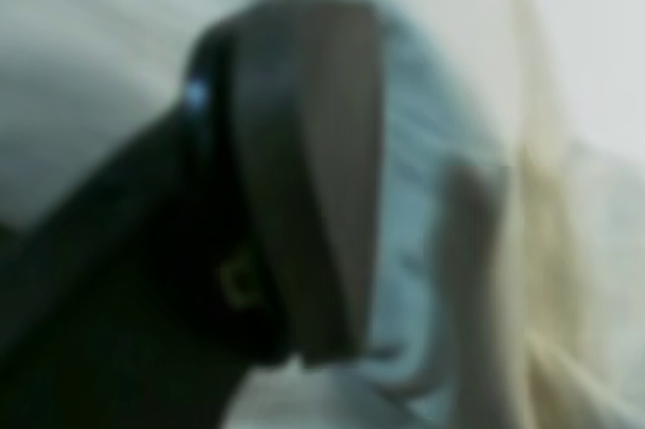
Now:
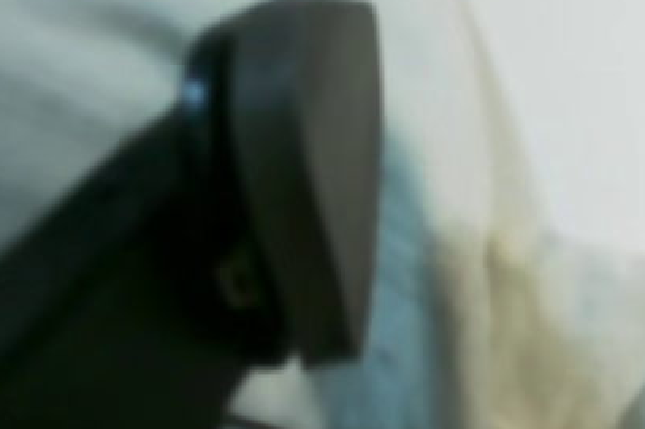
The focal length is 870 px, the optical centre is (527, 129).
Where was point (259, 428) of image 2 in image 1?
hidden
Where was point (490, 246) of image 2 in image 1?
[518, 156]
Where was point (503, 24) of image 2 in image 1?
out of view
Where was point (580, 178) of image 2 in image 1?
[612, 84]
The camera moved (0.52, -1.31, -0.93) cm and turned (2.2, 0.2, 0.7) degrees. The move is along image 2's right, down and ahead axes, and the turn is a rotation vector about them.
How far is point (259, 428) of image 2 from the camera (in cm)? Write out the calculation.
In image 1: hidden, so can't triangulate
Estimated depth: about 16.4 cm
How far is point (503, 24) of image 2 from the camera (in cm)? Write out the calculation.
In image 1: out of view, so can't triangulate
Estimated depth: about 19.2 cm
